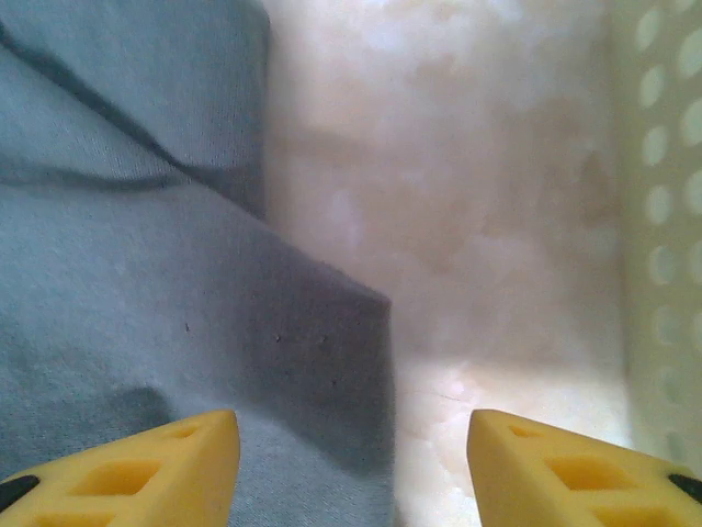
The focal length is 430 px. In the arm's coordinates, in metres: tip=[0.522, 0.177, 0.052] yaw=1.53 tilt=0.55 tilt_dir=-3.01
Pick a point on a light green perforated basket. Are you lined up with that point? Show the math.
Light green perforated basket: pixel (656, 35)
Going straight down, the gripper lands at: (365, 398)
Gap right in the picture ≈ 0.070 m
Gap up in the picture ≈ 0.089 m
Picture right, in the arm's axes = (cos(yaw), sin(yaw)) = (cos(1.53), sin(1.53)) = (0.041, 0.999)
Picture up, in the arm's axes = (-sin(yaw), cos(yaw)) = (-0.999, 0.041)
Move = gap right * picture right + gap up * picture up = 0.070 * (0.041, 0.999) + 0.089 * (-0.999, 0.041) = (-0.086, 0.074) m
Goal = tip + move = (0.522, 0.177) + (-0.086, 0.074) = (0.436, 0.251) m
Distance to move = sqrt((-0.086)^2 + 0.074^2) = 0.113 m
Lined up (within 0.02 m)? 0.113 >= 0.02, so no
